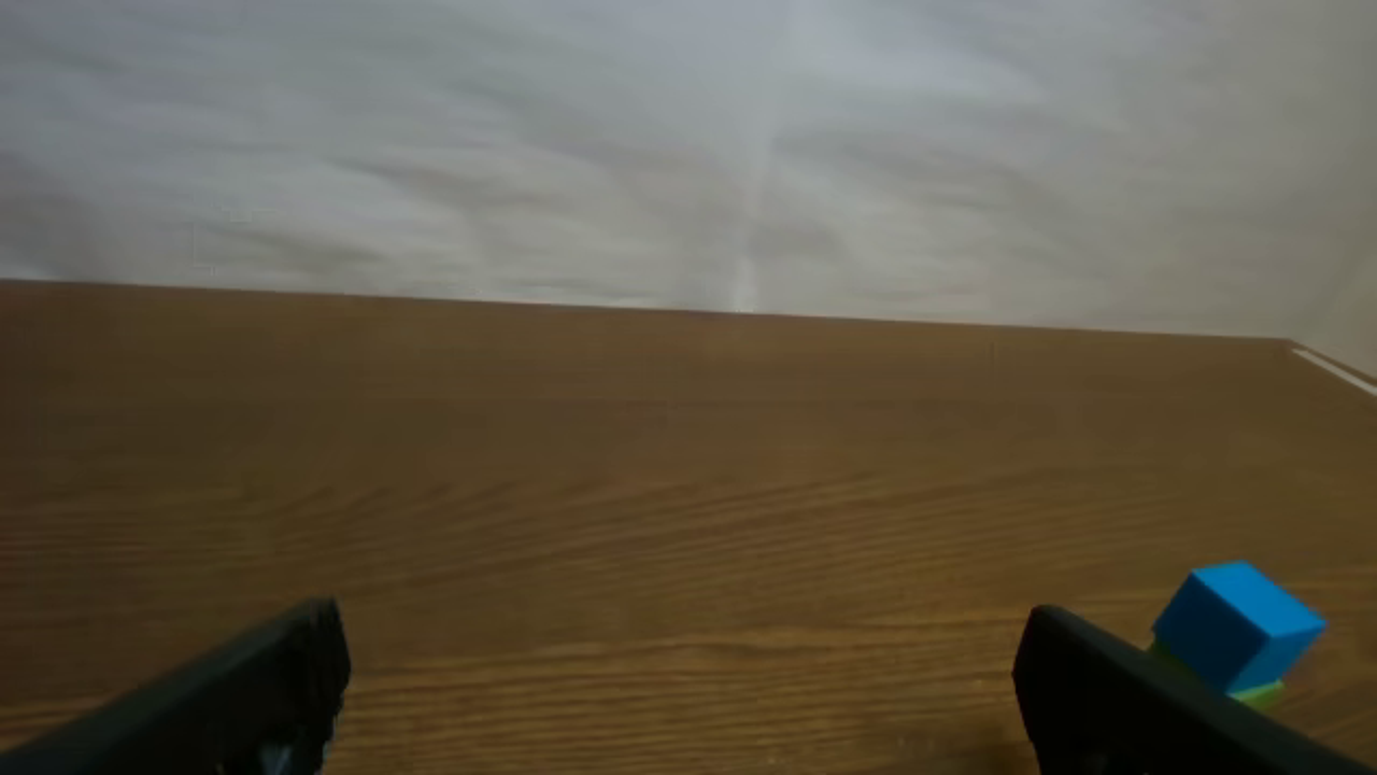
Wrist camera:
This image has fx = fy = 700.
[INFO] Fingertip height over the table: 7.2 in
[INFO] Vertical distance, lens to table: 10.2 in
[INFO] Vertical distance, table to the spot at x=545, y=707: 0.0 in
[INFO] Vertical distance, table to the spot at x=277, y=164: 4.1 in
